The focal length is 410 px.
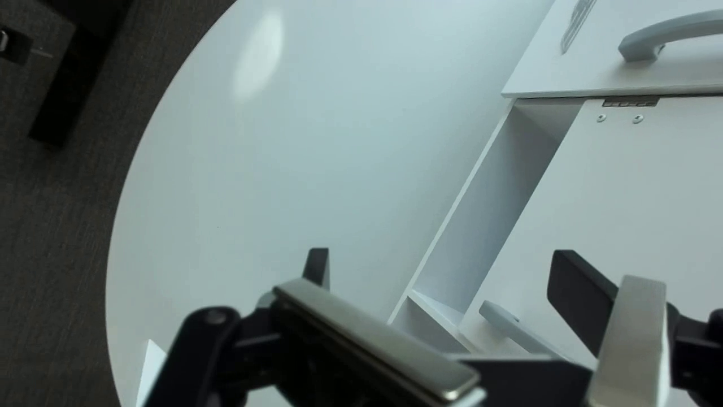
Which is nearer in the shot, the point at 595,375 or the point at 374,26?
the point at 595,375

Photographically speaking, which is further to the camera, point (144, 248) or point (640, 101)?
point (144, 248)

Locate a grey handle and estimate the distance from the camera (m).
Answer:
[514,328], 0.285 m

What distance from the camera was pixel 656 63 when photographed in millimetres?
308

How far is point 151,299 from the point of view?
1.459 feet

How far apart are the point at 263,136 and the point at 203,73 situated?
83 millimetres

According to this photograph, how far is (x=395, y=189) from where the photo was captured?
1.684 ft

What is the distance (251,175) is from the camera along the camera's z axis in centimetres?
44.9

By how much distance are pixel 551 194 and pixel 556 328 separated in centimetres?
11.0

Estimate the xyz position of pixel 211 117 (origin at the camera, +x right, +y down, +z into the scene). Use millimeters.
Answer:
(-154, -89, 422)

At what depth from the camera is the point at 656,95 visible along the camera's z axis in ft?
1.003

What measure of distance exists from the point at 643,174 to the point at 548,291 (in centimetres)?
18.4

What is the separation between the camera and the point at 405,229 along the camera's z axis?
20.90 inches

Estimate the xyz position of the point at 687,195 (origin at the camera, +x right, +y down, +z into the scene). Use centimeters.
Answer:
(20.5, -0.6, 26.2)

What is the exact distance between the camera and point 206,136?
16.70 inches

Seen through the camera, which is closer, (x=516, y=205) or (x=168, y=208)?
(x=168, y=208)

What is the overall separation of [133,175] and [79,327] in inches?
38.74

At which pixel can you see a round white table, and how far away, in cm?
(226, 226), 45.2 cm

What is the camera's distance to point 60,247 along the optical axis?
1.069 metres
